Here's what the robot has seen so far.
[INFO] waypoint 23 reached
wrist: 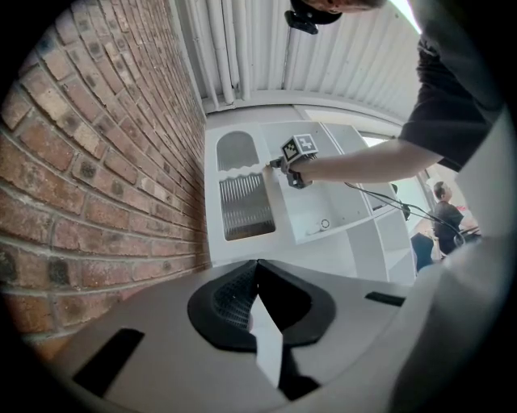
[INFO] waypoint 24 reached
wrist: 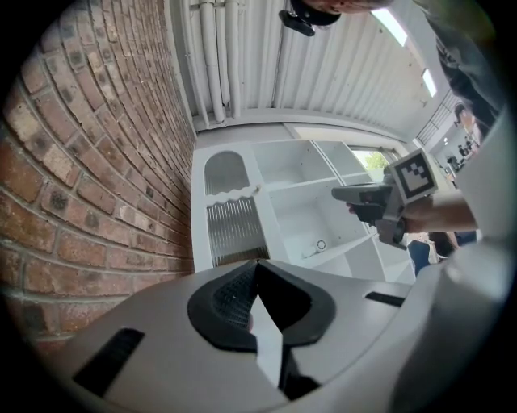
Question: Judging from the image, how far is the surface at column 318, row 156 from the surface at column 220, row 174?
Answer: Approx. 23.4 inches

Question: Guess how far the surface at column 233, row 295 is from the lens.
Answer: Approx. 2.9 inches

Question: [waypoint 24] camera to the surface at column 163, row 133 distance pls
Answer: Approx. 18.0 inches

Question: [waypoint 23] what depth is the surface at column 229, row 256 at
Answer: Approx. 15.1 inches

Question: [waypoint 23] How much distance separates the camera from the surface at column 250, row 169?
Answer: Approx. 19.2 inches

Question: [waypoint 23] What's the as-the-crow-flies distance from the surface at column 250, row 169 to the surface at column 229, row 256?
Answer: Approx. 13.4 inches

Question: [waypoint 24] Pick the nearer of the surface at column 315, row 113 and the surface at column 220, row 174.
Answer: The surface at column 220, row 174

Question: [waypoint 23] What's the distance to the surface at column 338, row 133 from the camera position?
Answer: Approx. 28.5 inches

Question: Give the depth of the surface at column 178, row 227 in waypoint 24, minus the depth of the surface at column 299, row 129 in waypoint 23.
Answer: -6.7 inches

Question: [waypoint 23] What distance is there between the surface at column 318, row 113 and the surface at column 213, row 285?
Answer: Approx. 75.6 inches

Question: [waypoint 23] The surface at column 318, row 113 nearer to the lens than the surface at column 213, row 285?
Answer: No

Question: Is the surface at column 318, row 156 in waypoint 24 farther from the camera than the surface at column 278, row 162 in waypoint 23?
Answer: Yes

